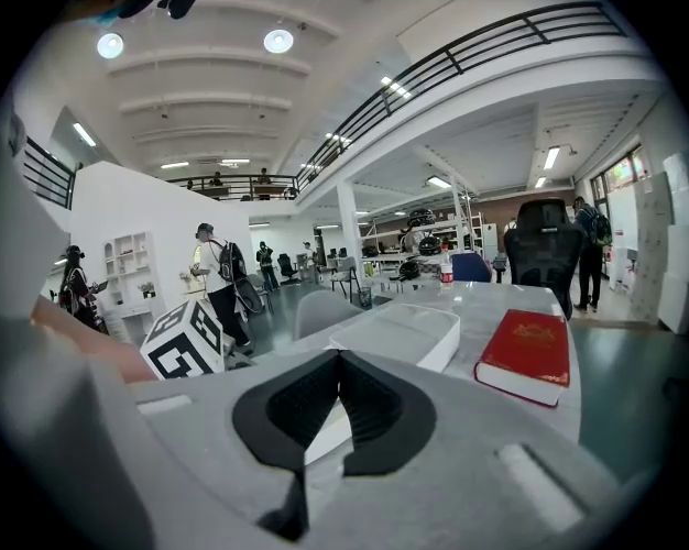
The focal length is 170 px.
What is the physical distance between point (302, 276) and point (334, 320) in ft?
16.26

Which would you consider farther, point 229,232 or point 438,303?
point 229,232

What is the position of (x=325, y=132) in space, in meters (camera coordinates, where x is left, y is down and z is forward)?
(0.642, -4.818, 4.540)

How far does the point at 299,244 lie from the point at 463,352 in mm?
5567

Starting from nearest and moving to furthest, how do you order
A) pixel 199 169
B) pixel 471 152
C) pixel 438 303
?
pixel 438 303, pixel 471 152, pixel 199 169

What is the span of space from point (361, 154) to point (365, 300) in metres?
2.52

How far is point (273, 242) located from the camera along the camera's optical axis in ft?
16.65

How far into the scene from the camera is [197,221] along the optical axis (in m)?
2.36

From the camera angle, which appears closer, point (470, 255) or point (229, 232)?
point (470, 255)

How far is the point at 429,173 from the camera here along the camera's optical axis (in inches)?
131.92

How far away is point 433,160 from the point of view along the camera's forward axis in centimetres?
259.1

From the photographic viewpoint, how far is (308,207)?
4579 mm

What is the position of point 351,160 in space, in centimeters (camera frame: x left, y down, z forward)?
(-13.7, -212.3, 269.1)

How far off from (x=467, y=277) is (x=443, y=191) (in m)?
1.27

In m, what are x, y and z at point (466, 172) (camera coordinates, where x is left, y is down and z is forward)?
(-3.082, -2.572, 3.228)

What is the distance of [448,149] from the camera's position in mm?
2332

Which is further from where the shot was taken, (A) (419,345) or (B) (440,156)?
(B) (440,156)

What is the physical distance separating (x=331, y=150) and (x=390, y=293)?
3842mm

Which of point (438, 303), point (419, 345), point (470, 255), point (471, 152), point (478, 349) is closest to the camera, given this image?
point (419, 345)

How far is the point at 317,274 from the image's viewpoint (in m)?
5.53

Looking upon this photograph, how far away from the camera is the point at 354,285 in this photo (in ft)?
11.12

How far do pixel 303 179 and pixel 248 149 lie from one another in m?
3.16

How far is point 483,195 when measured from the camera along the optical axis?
4338 mm
